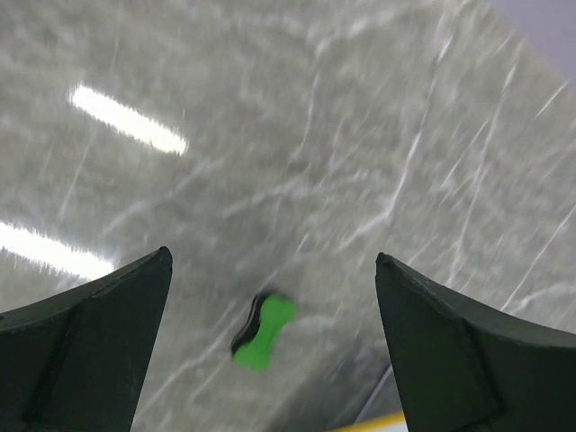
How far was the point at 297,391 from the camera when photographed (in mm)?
377

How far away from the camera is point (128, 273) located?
0.116 meters

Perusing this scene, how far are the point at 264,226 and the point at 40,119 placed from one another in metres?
0.200

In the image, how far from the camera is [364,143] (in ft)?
1.185

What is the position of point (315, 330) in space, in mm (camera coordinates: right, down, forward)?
(31, 119, 374)

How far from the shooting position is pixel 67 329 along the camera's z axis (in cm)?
8.0

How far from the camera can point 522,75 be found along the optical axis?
0.418 meters

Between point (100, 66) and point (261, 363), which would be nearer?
point (100, 66)

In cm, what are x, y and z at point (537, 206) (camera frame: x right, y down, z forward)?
(33.1, -1.6, 45.9)

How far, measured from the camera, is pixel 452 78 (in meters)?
0.386

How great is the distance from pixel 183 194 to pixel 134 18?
0.477 ft

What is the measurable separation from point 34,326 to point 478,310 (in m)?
0.099

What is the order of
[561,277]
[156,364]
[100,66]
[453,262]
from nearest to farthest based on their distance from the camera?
1. [100,66]
2. [156,364]
3. [453,262]
4. [561,277]

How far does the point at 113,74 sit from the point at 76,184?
9.3cm

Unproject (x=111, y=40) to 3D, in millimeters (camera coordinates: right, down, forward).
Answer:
(-138, -140, 275)

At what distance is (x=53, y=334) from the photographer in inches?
2.93

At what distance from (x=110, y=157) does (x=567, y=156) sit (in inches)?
21.60

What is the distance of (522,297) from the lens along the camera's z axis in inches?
18.69

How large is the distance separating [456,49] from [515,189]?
0.190m

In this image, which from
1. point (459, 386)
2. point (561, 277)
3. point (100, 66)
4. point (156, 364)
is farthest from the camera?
point (561, 277)

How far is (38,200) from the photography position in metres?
0.274

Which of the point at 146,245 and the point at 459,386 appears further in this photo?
the point at 146,245

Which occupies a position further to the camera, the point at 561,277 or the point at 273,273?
the point at 561,277
